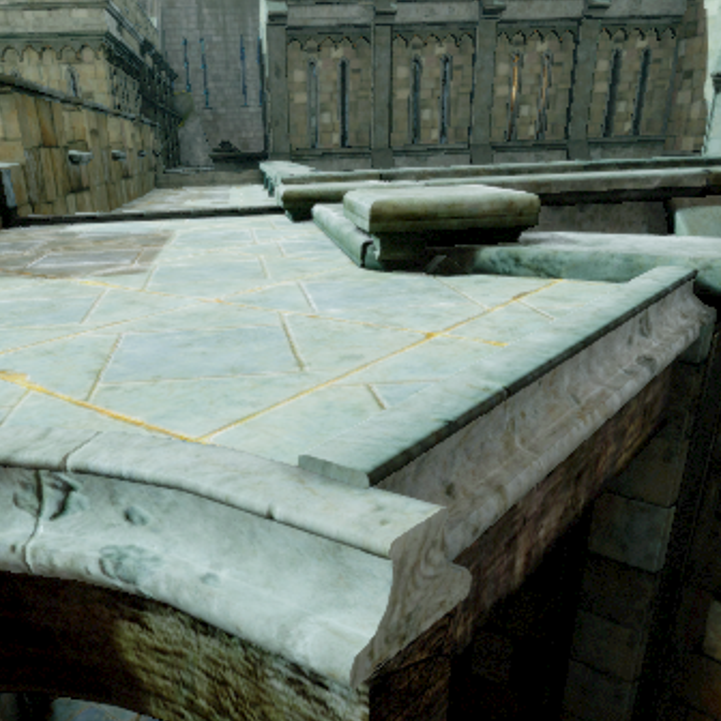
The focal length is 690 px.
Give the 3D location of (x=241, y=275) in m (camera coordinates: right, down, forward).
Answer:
(-0.69, -0.46, 3.97)

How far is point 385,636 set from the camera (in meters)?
1.17

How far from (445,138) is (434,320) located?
2205 centimetres

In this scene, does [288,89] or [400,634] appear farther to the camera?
[288,89]

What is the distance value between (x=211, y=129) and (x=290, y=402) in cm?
4312

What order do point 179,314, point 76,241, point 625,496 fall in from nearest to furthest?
point 179,314 → point 625,496 → point 76,241

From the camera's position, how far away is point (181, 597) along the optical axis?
4.27ft

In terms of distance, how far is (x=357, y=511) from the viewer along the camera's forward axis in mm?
1221

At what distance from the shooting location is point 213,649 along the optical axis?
138 cm

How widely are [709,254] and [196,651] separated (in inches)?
120

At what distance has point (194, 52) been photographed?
40.9 metres

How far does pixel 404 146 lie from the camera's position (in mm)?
23307

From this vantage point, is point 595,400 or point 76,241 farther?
point 76,241

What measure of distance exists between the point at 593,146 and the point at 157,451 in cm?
2528

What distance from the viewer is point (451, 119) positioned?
23519 mm

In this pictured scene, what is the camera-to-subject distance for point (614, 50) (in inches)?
938

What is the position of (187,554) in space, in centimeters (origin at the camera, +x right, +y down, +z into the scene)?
(-36, 41, 136)

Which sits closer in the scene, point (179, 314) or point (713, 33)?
point (179, 314)

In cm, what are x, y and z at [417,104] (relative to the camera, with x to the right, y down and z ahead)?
(167, -790, 2323)

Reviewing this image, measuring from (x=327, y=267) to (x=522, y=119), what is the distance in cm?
2159

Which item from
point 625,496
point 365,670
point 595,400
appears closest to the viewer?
point 365,670

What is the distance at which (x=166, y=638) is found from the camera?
4.73 ft

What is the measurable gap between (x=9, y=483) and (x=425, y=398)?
1.01m
